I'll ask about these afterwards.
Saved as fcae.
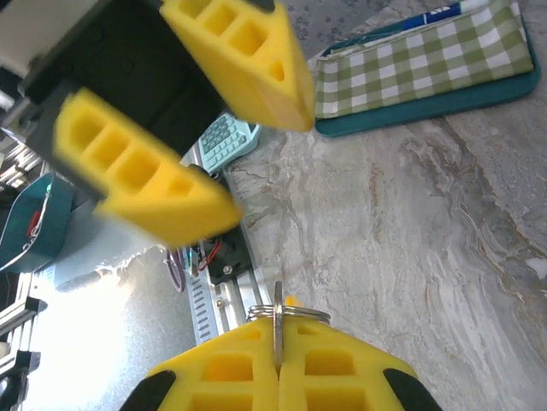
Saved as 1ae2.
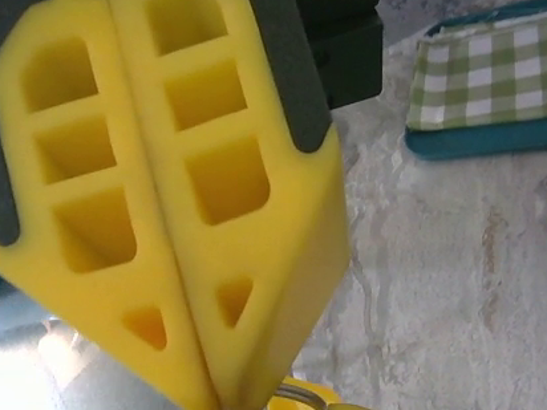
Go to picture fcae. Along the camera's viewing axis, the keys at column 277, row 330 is three inches out.
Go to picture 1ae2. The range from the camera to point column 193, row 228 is three inches.
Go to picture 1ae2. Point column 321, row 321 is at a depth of nineteen inches.
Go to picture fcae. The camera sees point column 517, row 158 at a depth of sixteen inches.
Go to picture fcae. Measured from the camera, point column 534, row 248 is fourteen inches away.
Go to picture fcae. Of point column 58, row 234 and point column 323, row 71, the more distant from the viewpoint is point column 58, row 234.
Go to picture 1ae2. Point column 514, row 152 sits twenty inches from the camera.
